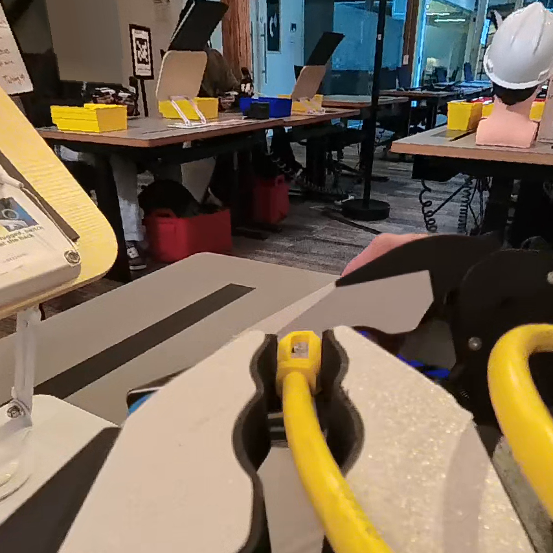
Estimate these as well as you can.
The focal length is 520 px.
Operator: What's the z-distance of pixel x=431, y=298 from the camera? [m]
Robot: 0.224
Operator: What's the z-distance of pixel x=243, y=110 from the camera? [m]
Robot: 3.450
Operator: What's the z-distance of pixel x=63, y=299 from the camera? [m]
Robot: 2.633
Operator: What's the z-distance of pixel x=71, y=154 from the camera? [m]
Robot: 3.091
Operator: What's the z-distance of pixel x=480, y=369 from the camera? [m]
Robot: 0.219
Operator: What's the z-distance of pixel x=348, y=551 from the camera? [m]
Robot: 0.064
